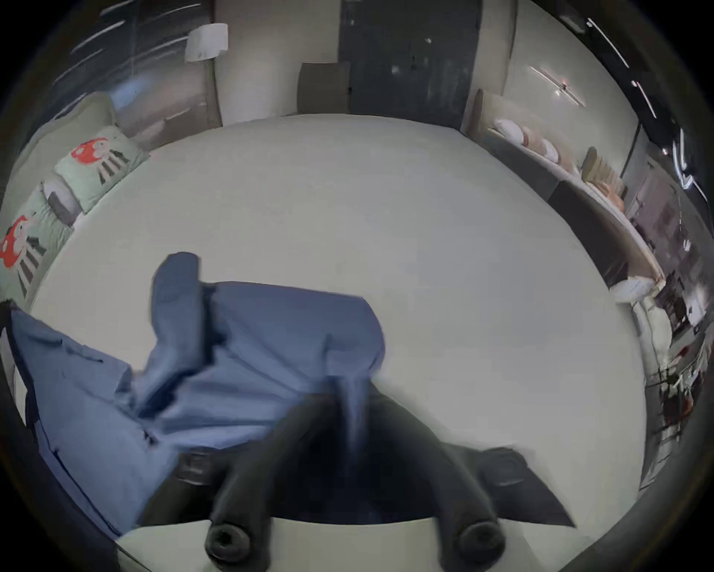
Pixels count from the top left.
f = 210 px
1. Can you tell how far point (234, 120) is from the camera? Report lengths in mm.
1594 millimetres.
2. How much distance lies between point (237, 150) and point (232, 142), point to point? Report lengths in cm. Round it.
14 centimetres.
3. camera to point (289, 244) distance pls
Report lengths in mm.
181 millimetres.
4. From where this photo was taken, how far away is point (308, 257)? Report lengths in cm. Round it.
17 centimetres.
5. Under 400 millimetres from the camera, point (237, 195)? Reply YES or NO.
YES.
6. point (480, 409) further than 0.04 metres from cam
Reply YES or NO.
YES.
